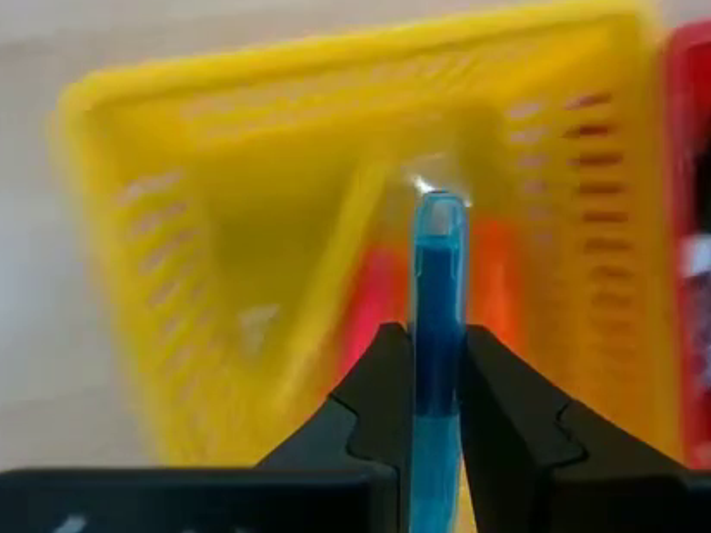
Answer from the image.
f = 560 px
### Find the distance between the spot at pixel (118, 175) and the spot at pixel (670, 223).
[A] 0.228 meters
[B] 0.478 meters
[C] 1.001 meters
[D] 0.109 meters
[D]

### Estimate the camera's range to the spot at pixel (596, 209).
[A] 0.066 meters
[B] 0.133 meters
[B]

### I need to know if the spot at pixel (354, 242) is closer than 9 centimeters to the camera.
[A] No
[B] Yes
[A]

